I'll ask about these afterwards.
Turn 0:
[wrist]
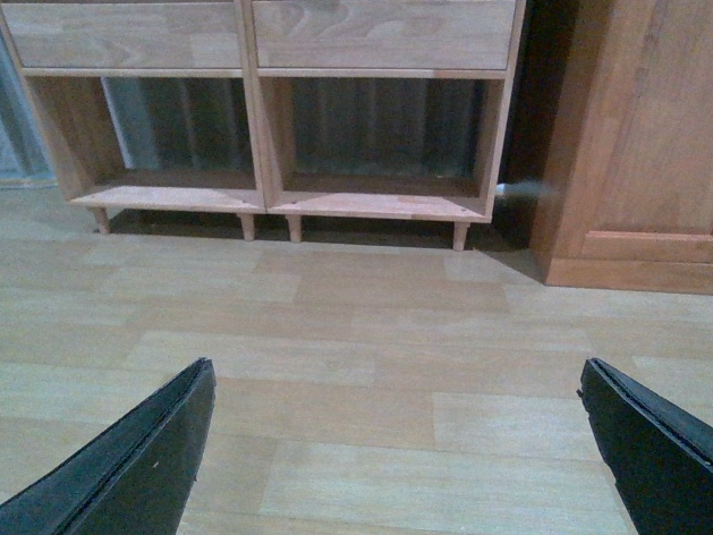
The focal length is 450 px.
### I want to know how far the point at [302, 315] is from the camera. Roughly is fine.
about 38 inches

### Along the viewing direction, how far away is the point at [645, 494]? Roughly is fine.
about 3 inches

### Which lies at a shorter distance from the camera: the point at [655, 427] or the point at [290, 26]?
the point at [655, 427]

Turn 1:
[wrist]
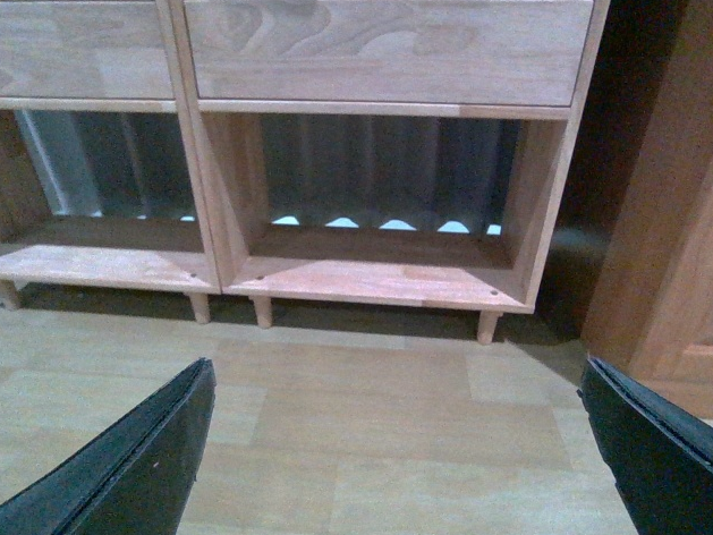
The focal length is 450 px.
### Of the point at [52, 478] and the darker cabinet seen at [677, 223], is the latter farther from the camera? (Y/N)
Y

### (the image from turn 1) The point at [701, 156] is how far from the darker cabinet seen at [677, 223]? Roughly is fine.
about 4 inches

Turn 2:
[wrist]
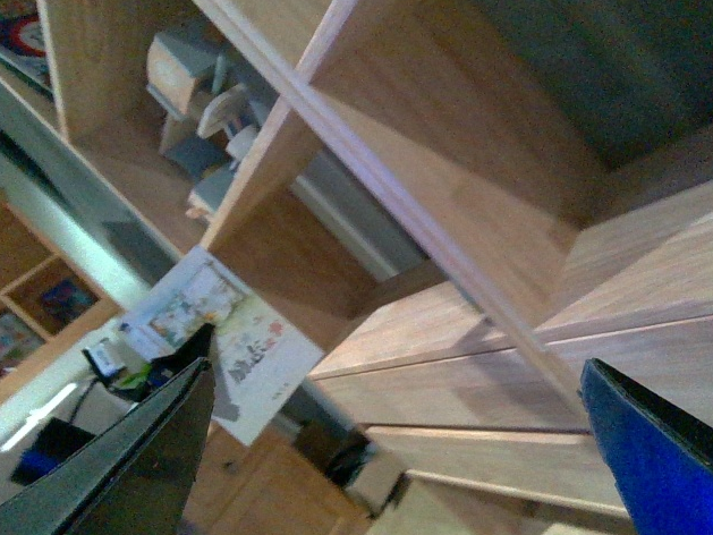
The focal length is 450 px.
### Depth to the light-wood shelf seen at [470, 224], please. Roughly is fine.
about 18 inches

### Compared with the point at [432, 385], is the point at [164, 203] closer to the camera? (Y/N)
N

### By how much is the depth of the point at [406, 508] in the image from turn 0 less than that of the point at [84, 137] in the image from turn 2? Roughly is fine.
10 inches

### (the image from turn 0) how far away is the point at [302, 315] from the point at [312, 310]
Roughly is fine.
about 1 inch

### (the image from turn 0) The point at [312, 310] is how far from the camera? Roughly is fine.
about 39 inches

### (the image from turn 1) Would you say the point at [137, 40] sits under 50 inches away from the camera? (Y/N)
Y

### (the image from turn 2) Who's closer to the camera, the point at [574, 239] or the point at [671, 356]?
the point at [671, 356]

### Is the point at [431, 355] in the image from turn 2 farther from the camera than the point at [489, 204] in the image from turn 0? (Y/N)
N

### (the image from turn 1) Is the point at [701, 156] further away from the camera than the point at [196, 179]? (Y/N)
N

